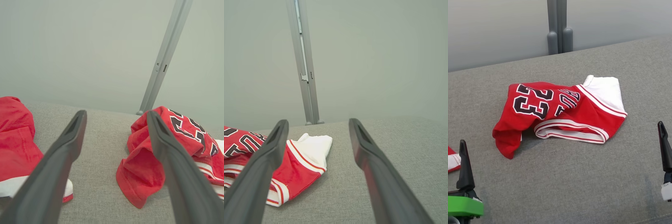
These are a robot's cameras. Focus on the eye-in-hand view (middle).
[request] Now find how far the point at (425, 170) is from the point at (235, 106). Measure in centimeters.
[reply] It comes to 82.6 centimeters.
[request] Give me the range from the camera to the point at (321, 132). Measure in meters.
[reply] Approximately 0.458 meters.
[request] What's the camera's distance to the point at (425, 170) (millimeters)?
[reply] 311 millimeters or so.
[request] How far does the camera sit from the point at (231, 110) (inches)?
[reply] I'd say 29.2 inches.
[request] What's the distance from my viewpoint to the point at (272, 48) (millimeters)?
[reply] That's 662 millimeters.
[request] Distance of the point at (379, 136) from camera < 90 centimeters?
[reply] Yes.
